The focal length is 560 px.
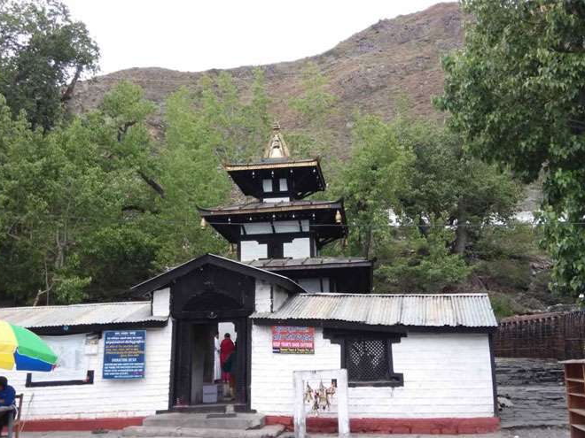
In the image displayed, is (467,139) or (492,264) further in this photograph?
(492,264)

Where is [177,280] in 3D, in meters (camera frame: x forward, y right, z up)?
(14.36, -2.95, -1.59)

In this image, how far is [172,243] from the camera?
28942mm

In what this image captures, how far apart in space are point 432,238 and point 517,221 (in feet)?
37.7

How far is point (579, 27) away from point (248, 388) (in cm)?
1203

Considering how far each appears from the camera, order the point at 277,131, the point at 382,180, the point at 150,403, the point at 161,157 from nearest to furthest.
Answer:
the point at 150,403
the point at 277,131
the point at 382,180
the point at 161,157

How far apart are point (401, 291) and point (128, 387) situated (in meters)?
21.8

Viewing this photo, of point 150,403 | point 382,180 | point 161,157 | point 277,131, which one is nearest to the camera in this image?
point 150,403

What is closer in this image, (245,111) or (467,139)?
(467,139)

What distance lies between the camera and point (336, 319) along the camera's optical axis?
43.4 feet

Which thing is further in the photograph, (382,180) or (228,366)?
(382,180)

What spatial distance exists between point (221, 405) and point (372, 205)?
62.1ft

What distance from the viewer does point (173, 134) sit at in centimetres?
3844

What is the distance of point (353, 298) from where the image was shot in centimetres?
1503

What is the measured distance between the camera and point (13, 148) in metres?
26.4

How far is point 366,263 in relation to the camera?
60.9 feet

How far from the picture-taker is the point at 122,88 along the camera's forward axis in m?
36.1

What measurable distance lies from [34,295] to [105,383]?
17.7m

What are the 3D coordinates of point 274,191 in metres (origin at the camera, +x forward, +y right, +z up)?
(22.27, -0.72, 1.10)

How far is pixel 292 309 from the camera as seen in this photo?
46.9ft

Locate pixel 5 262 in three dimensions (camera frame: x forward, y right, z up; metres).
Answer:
(28.59, -14.67, -2.22)

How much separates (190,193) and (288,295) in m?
17.8

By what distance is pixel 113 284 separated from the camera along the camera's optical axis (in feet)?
107
